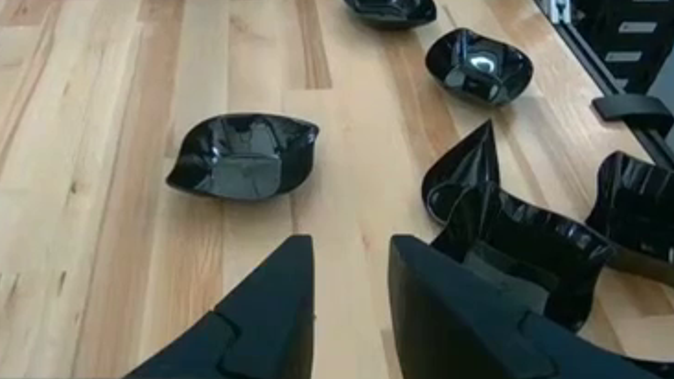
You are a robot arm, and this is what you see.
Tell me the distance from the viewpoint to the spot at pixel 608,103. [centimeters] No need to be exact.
Depth: 50 cm.
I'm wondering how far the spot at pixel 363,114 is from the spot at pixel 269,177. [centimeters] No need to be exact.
roughly 12 cm
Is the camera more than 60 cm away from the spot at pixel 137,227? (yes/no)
No
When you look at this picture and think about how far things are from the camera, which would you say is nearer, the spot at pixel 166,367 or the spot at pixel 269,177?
That's the spot at pixel 166,367.
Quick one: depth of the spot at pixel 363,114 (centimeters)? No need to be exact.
Approximately 47 cm.
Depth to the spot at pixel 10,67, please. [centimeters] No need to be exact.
The depth is 48 cm.
